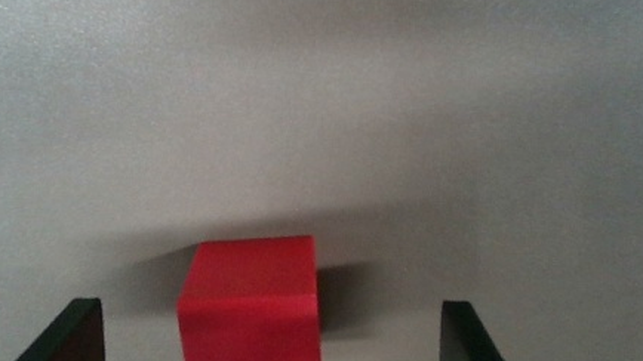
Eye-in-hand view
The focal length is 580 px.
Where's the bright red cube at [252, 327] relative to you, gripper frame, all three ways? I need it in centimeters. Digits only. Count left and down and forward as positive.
(0, -2, -3)
